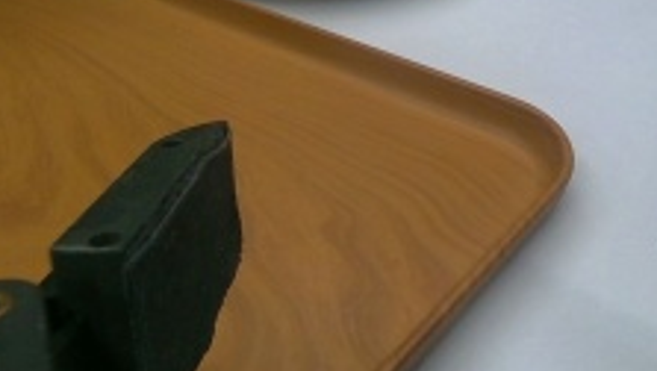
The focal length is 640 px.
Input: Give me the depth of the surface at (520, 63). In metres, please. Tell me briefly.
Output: Depth: 0.263 meters.
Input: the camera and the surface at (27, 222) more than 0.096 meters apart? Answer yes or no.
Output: Yes
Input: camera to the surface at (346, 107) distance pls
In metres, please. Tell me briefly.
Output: I'd say 0.243 meters.
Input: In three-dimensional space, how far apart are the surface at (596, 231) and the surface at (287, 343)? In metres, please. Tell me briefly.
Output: Looks like 0.095 meters.
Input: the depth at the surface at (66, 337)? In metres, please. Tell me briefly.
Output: Around 0.069 meters.
